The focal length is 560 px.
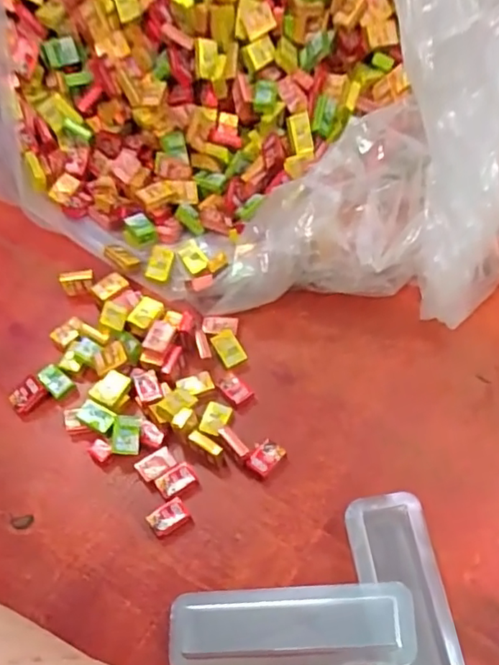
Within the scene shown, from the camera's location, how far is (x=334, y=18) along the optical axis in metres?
0.56

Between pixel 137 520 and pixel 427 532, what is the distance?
0.19 meters

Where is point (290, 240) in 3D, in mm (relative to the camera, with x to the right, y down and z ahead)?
(30, -54, 432)

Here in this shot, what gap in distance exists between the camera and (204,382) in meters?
0.42

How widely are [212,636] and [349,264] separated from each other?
28.8 cm

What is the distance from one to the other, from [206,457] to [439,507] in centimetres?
16.0

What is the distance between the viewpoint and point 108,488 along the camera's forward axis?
37.0 centimetres

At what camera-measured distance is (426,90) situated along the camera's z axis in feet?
1.15

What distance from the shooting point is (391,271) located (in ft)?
1.50

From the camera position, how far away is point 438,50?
0.34 metres

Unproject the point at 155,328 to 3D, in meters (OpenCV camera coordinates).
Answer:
(-0.065, 0.005, 0.426)

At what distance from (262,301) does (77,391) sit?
0.495 feet

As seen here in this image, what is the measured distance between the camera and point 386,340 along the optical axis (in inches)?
17.41

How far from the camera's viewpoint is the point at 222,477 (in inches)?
14.64

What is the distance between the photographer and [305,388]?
1.394 feet

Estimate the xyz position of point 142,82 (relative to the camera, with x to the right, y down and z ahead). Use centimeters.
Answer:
(-8.5, -18.5, 56.0)
